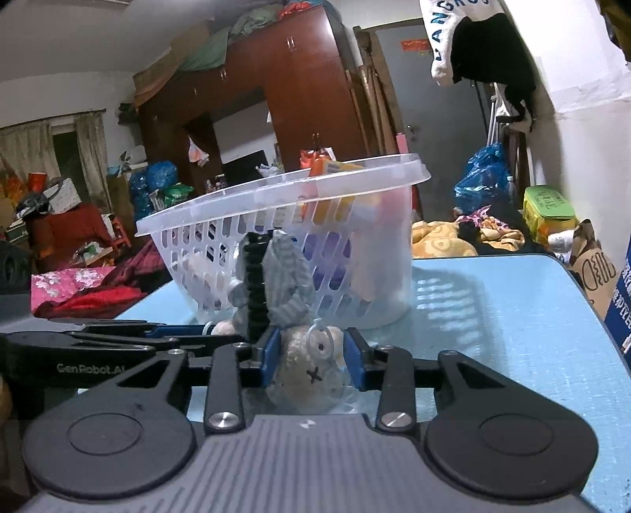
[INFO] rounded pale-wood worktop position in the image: Rounded pale-wood worktop not found
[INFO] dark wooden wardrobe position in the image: (276, 98)
